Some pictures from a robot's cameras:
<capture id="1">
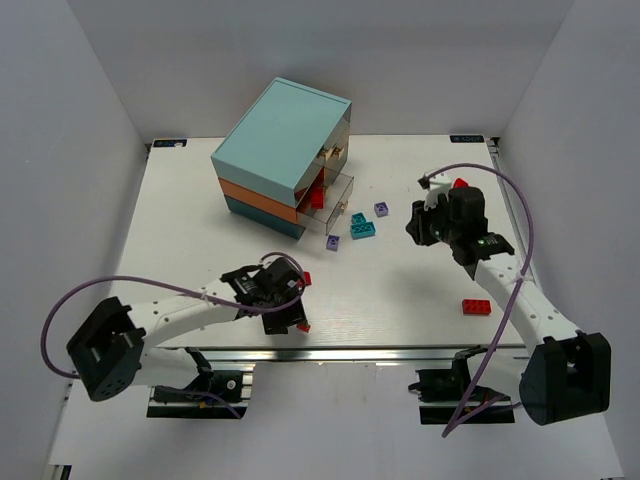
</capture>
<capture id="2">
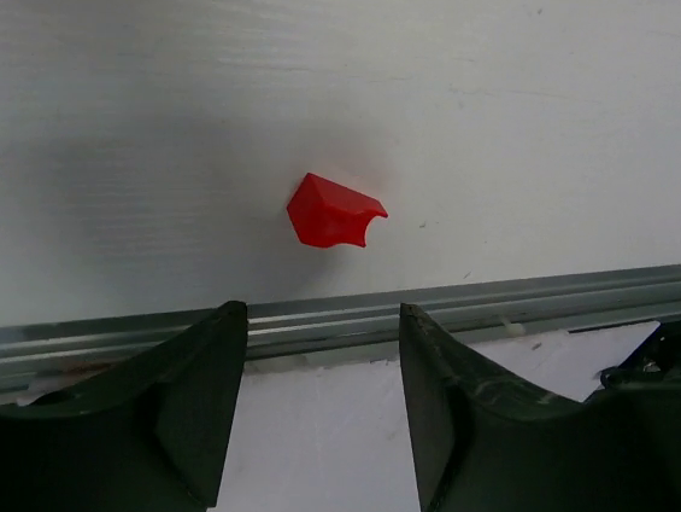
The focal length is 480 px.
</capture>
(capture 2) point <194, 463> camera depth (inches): 3.8
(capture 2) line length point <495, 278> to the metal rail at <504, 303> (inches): 1.0
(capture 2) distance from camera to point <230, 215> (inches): 6.3
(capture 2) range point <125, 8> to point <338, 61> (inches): 2.2
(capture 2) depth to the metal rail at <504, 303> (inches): 9.9
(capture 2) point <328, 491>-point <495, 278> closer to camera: point <495, 278>
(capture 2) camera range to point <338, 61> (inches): 5.4
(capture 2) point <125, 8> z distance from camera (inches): 4.4
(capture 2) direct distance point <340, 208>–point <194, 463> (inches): 3.4
